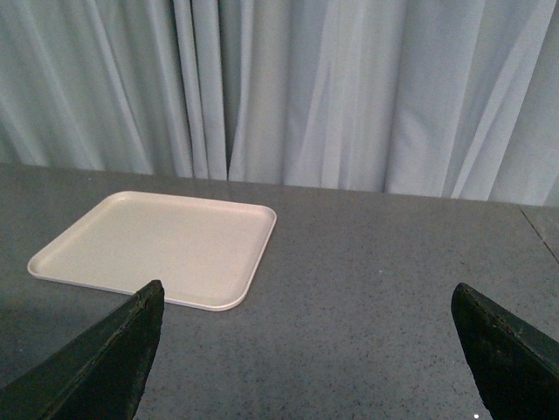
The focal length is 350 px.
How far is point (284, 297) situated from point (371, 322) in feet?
0.344

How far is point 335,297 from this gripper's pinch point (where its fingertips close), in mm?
335

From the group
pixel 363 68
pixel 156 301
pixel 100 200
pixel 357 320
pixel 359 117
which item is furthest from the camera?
pixel 100 200

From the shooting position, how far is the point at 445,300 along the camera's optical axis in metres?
0.414

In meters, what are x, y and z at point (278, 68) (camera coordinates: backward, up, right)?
(-0.556, 0.233, -0.003)

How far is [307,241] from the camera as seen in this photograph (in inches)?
20.25

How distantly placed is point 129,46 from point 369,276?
1.790 ft

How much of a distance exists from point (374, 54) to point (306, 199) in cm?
25.7

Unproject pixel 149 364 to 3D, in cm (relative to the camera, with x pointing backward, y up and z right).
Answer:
(-9.0, -3.9, -3.4)

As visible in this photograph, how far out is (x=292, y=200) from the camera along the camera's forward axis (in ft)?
2.037

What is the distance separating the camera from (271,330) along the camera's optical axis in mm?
380

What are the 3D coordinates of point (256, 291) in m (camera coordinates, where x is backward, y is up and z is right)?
(-0.430, -0.096, -0.029)

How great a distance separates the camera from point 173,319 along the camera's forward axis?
1.288 ft

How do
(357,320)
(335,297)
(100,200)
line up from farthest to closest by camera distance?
(100,200) → (335,297) → (357,320)

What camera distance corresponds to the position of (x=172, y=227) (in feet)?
1.815

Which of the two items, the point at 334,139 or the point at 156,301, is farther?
the point at 334,139

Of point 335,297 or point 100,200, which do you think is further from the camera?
point 100,200

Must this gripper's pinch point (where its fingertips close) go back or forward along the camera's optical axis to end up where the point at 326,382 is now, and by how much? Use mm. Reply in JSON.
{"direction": "forward", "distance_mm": 229}

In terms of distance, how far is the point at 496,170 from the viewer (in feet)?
1.822

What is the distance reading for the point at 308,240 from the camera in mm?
519

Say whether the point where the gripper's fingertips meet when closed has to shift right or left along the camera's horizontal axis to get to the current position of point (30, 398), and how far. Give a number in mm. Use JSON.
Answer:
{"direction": "left", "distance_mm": 50}

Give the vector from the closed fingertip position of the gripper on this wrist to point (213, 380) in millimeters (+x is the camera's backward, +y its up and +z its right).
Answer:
(-232, -137, -71)

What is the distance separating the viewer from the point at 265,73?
1.847 ft

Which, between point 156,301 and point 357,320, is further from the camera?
point 357,320

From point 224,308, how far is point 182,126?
1.227 ft

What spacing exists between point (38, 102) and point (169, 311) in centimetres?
56.9

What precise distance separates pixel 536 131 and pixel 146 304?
612mm
